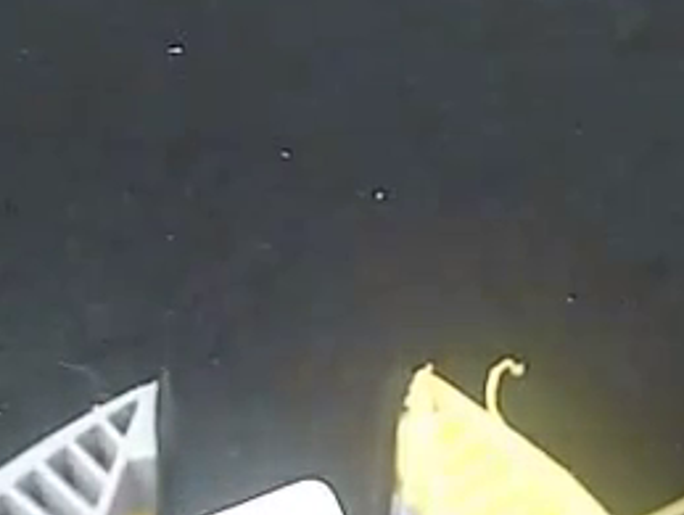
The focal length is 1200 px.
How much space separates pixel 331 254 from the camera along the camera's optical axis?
9.78 inches

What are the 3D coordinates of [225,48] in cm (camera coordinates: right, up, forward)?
(-2.7, 4.9, 28.0)

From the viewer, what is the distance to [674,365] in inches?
9.42

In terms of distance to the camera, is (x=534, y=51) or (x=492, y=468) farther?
(x=534, y=51)

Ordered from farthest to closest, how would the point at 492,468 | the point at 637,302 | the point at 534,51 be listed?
the point at 534,51, the point at 637,302, the point at 492,468

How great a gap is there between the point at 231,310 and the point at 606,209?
0.084 metres

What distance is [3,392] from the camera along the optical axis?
225 millimetres

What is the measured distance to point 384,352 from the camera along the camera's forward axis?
0.775 feet

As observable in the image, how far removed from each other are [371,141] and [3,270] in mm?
84

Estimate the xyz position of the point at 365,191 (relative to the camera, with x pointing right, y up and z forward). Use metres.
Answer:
(0.005, 0.014, 0.258)

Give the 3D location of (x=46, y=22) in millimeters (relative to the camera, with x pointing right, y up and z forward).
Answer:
(-70, 56, 281)

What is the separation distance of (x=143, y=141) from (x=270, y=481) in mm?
85

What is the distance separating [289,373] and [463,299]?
39 mm

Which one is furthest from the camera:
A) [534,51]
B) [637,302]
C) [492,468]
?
[534,51]

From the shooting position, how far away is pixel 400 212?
256 mm

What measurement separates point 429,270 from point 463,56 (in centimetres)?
6.3

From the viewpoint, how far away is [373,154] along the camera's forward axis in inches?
10.42

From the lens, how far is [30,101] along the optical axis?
0.874 feet

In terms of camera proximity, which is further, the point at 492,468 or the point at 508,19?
the point at 508,19

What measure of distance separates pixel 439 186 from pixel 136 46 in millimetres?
80

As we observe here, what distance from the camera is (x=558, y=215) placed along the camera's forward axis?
10.18 inches

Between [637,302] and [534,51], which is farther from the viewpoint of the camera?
[534,51]

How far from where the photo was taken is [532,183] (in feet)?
0.863
